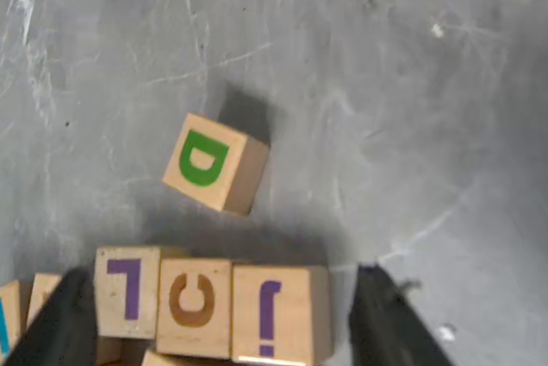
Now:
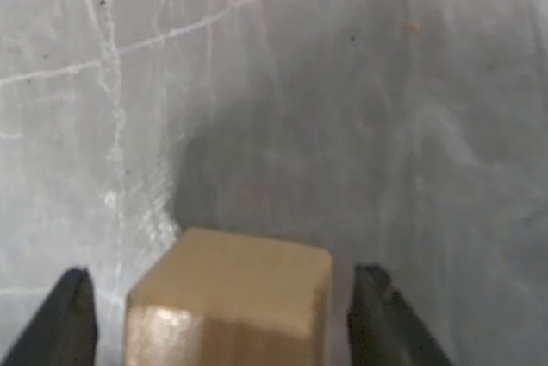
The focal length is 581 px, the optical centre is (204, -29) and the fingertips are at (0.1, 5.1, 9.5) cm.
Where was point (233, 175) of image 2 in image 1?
[251, 122]
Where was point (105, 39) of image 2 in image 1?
[201, 62]
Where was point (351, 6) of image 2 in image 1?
[307, 49]
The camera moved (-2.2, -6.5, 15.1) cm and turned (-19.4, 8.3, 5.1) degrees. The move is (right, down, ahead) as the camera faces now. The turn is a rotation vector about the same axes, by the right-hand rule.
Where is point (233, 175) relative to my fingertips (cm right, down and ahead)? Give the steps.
In image 1: (251, 122)
Lens distortion: small
Without the rotation = (251, 122) rotated by (19.4, -8.3, -5.1) degrees = (170, -79)
Shift in y = -79 - 175 = -254 px
Pixels from centre = -79 - (-29) = -50 px
Depth = (focal length * move down - pixels from centre * move ahead) / shift = (581 * (-6.5) - (-50) * 15.1) / (-254) = (-3776.5 - (-755)) / (-254) = -3021.5 / (-254) = 11.9 cm
Right of the camera ≈ 0.6 cm
Down from the camera ≈ 3.9 cm
Offset = (right, down, depth) - fingertips = (0.6, 3.9, 11.9) - (0.1, 5.1, 9.5) = (0.5, -1.2, 2.4) cm
Would closing now pinch that exact spot? no
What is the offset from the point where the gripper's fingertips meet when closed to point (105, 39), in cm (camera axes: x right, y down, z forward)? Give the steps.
In image 1: (201, 62)
Lens distortion: small
Without the rotation = (201, 62) rotated by (19.4, -8.3, -5.1) degrees = (115, -133)
Shift in y = -133 - 39 = -172 px
Pixels from centre = -133 - (-29) = -104 px
Depth = (focal length * move down - pixels from centre * move ahead) / shift = (581 * (-6.5) - (-104) * 15.1) / (-172) = (-3776.5 - (-1570.4)) / (-172) = -2206.1 / (-172) = 12.8 cm
Right of the camera = (x - centre x) * depth / focal length = (105 - 204) * 12.8 / 581 = -2.2 cm
Down from the camera = (y - centre y) * depth / focal length = (39 - (-29)) * 12.8 / 581 = 1.5 cm
Offset = (right, down, depth) - fingertips = (-2.2, 1.5, 12.8) - (0.1, 5.1, 9.5) = (-2.3, -3.6, 3.3) cm
Would closing now pinch that exact spot? no
